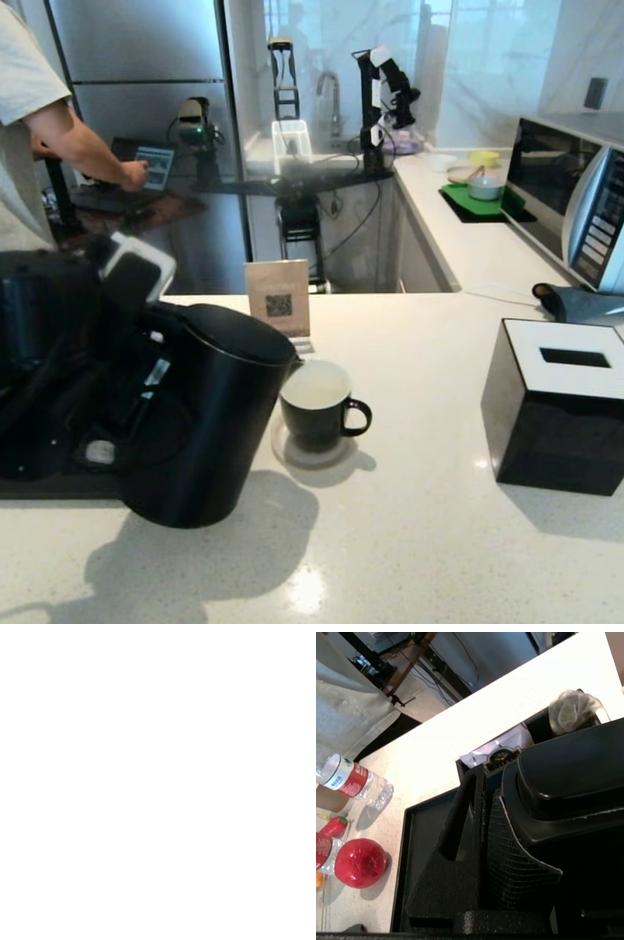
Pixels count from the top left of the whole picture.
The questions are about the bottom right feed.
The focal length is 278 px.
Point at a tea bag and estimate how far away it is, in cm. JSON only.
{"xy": [572, 711], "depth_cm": 26.1}
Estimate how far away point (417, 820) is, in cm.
47.5
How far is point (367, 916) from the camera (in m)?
0.449
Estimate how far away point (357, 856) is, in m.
0.429
